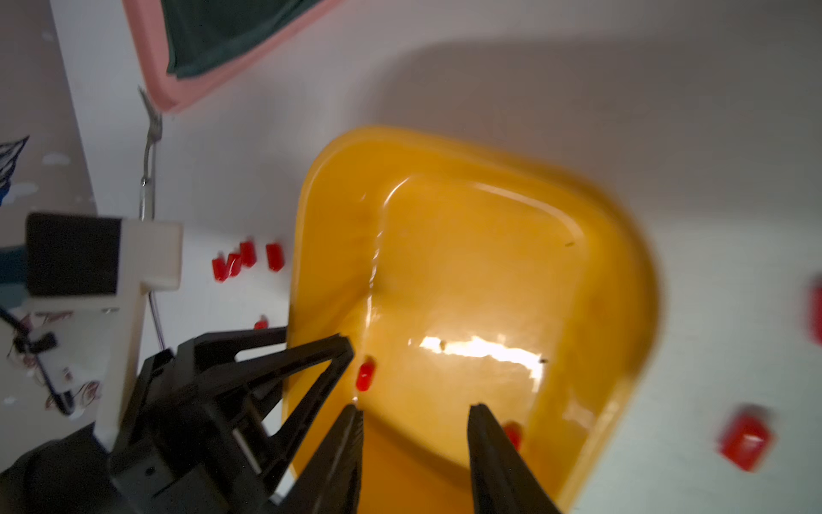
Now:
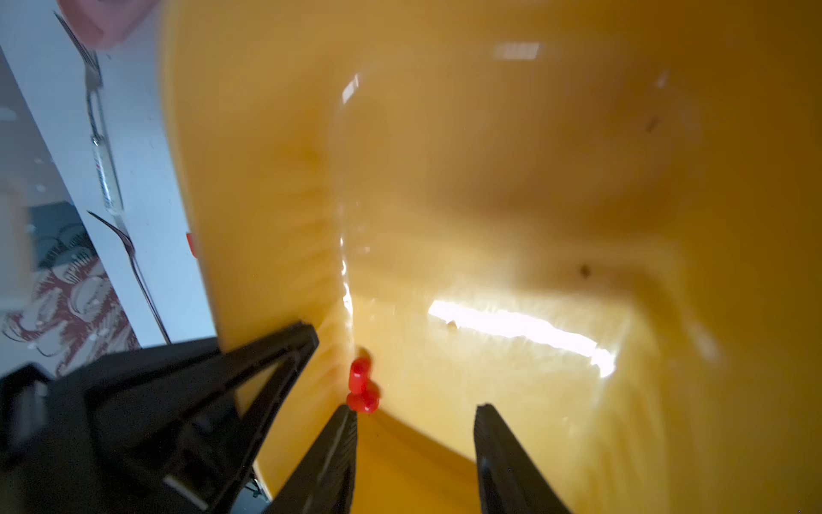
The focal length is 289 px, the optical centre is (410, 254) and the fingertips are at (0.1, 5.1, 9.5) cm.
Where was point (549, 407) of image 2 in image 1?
[501, 408]
